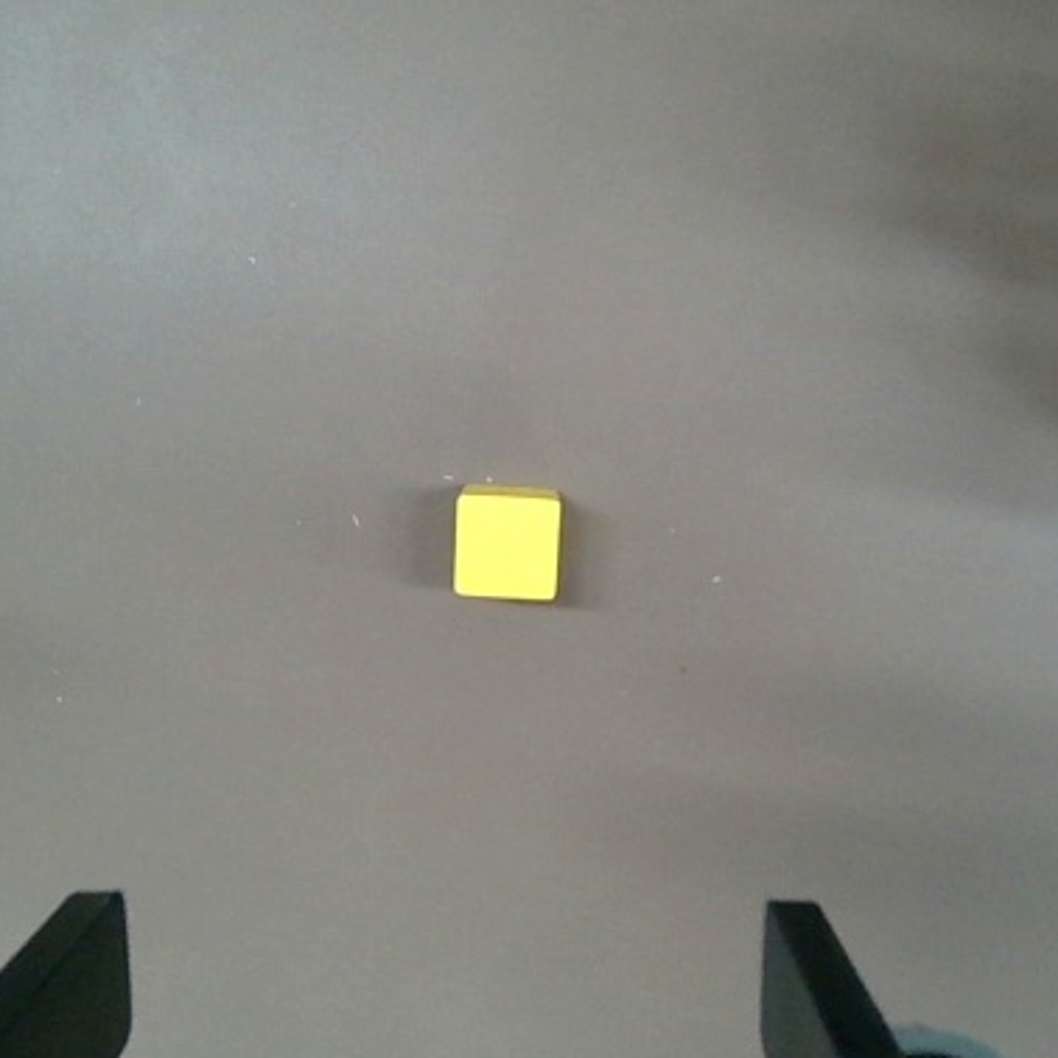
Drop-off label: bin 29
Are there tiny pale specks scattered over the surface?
Yes, a few small specks.
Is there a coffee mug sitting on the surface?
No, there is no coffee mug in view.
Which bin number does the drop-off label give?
Bin 29
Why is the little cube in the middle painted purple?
It's actually yellow, not purple.
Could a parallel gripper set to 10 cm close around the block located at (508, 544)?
Yes.
